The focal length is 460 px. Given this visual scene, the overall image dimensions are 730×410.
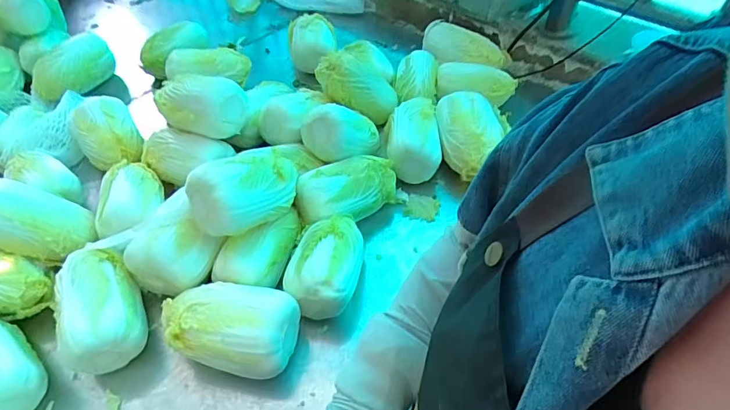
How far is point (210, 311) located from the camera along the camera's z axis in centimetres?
55.3

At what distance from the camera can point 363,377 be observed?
1.235 ft

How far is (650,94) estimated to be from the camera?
225 mm

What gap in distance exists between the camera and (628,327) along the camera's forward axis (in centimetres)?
17.6

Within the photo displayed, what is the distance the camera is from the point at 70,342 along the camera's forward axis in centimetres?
53.4

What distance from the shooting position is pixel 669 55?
23.1cm

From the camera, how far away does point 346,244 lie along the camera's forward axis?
635 millimetres

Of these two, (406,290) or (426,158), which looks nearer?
(406,290)

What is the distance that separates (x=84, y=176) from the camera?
31.53 inches

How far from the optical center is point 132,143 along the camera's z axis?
2.532 ft

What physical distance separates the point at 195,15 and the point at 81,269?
1087 millimetres

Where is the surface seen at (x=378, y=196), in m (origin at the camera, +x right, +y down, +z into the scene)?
(0.021, -0.014, 0.737)

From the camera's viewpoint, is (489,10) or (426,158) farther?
(489,10)

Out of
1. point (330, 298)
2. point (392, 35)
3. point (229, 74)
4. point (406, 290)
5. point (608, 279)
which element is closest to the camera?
point (608, 279)

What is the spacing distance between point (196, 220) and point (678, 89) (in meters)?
0.546

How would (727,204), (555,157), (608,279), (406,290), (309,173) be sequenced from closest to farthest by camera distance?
1. (727,204)
2. (608,279)
3. (555,157)
4. (406,290)
5. (309,173)

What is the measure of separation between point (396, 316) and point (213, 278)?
12.96 inches

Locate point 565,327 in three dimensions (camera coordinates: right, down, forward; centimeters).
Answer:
(8.7, 5.3, 19.8)

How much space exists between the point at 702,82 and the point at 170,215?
23.72 inches

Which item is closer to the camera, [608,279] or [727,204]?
[727,204]

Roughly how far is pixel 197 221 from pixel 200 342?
156 mm

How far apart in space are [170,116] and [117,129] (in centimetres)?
10.2

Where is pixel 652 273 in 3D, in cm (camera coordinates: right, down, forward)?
(11.0, 2.6, 17.5)
